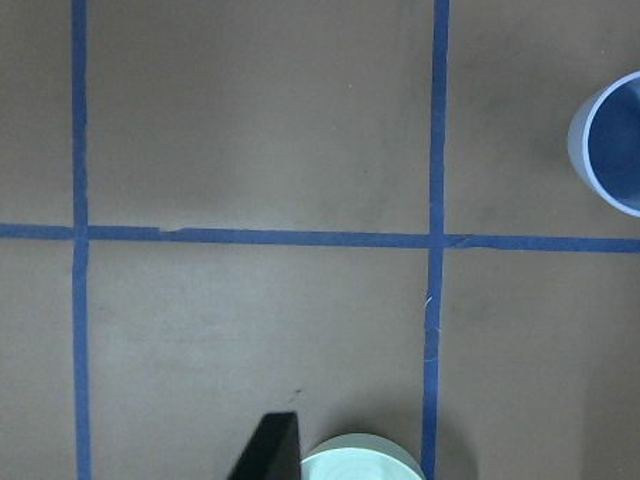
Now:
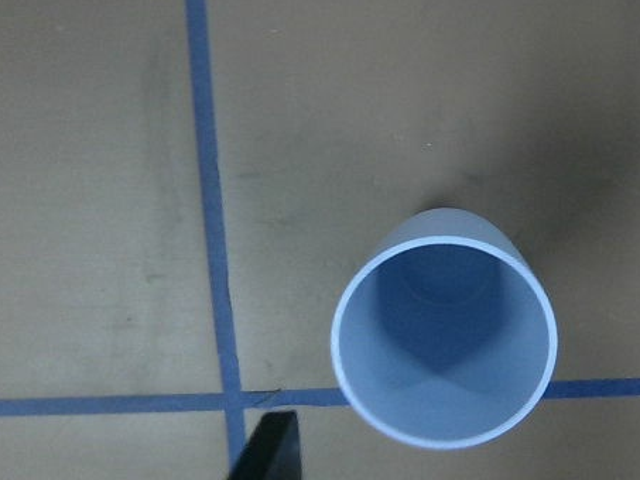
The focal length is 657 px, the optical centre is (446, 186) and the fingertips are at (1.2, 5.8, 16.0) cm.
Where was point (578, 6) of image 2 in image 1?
out of view
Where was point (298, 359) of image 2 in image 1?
[488, 211]
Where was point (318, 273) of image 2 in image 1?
[510, 145]
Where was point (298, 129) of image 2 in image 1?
[509, 33]
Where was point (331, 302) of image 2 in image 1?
[517, 168]
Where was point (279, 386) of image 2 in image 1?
[472, 231]
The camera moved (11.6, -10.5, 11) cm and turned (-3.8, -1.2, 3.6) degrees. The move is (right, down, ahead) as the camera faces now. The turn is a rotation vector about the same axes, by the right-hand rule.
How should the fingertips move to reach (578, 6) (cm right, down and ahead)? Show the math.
Same point in image 1: out of view, so can't triangulate
Depth by eye ≈ 31.1 cm
Right of the camera = (x - centre x) · depth / focal length = (578 - 446) · 31.1 / 657 = 6.2 cm
Down from the camera = (y - centre y) · depth / focal length = (6 - 186) · 31.1 / 657 = -8.5 cm
Offset = (right, down, depth) - fingertips = (6.2, -8.5, 31.1) - (1.2, 5.8, 16.0) = (5.0, -14.3, 15.1) cm
Between the fingers? no
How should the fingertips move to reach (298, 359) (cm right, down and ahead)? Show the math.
Same point in image 1: (488, 211)
Lens distortion: small
Without the rotation = (488, 211) rotated by (3.8, 1.2, -3.6) degrees = (502, 164)
Disparity in x = 502 - 298 = 204 px
Pixels from centre = 502 - 446 = 56 px
Depth = (focal length · move right - pixels from centre · move ahead) / disparity = (657 · 11.6 - 56 · 11) / 204 = (7621.2 - 616) / 204 = 7005.2 / 204 = 34.3 cm
Right of the camera = (x - centre x) · depth / focal length = (298 - 446) · 34.3 / 657 = -7.7 cm
Down from the camera = (y - centre y) · depth / focal length = (359 - 186) · 34.3 / 657 = 9.0 cm
Offset = (right, down, depth) - fingertips = (-7.7, 9.0, 34.3) - (1.2, 5.8, 16.0) = (-8.9, 3.2, 18.3) cm
Between the fingers? no
